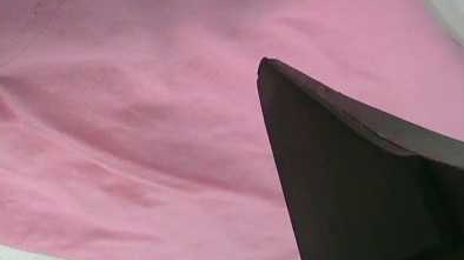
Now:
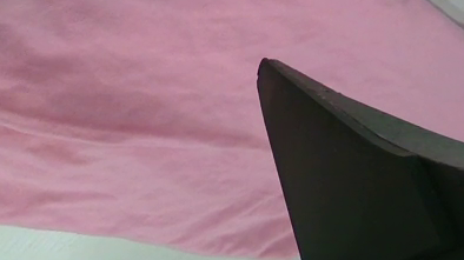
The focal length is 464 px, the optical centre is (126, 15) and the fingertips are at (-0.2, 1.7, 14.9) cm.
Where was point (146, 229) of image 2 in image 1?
out of view
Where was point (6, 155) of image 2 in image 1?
[79, 190]
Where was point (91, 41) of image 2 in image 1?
[191, 94]
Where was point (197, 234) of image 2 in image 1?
out of view
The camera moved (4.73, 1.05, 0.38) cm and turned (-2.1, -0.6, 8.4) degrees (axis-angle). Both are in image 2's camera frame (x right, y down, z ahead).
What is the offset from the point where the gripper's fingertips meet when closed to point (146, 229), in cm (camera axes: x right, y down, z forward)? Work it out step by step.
Match in image 1: out of view, so can't triangulate
Estimated depth ~ 28.1 cm
Right of the camera ~ 1.3 cm
Down from the camera ~ 13.1 cm
Offset = (right, down, depth) - fingertips = (1.3, 13.1, 28.1) - (-0.2, 1.7, 14.9) = (1.5, 11.4, 13.2) cm
Between the fingers? no
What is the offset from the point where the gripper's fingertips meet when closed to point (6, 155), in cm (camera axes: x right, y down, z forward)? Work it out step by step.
Match in image 1: (79, 190)
Lens distortion: small
With the camera's turn undone = (79, 190) rotated by (2.1, 0.6, -8.4) degrees = (109, 175)
Shift in x = 109 - 6 = 103 px
Pixels from centre = 109 - 126 = -17 px
Depth = (focal length * move right - pixels from centre * move ahead) / shift = (464 * 4.73 - (-17) * 0.38) / 103 = (2194.72 - (-6.46)) / 103 = 2201.18 / 103 = 21.4 cm
Right of the camera = (x - centre x) * depth / focal length = (6 - 126) * 21.4 / 464 = -5.5 cm
Down from the camera = (y - centre y) * depth / focal length = (155 - 15) * 21.4 / 464 = 6.5 cm
Offset = (right, down, depth) - fingertips = (-5.5, 6.5, 21.4) - (-0.2, 1.7, 14.9) = (-5.3, 4.8, 6.5) cm
Between the fingers? no
